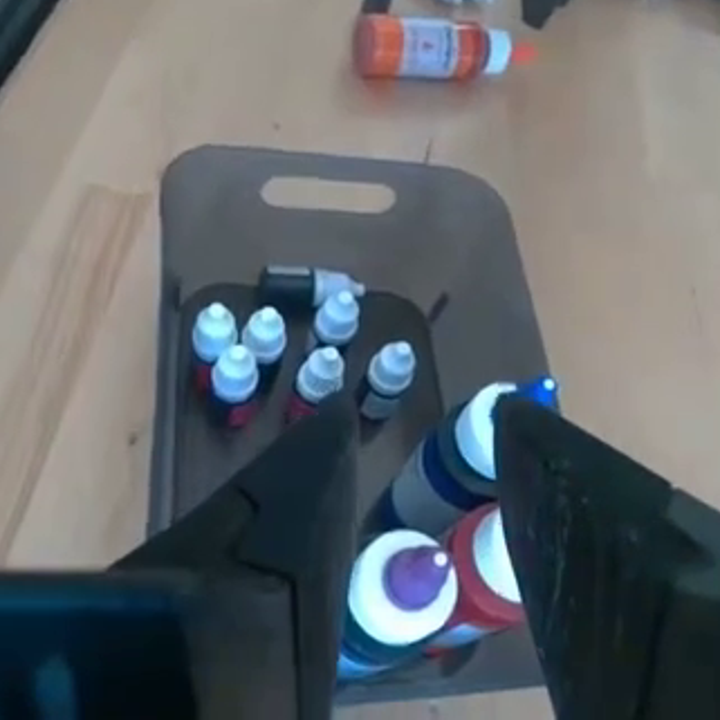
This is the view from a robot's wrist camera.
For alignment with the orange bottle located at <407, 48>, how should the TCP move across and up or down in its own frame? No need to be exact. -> right: 0.02 m; up: 0.05 m
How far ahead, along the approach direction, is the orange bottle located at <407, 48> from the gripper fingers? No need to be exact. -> approx. 0.38 m
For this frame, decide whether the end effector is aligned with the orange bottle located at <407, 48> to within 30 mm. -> no
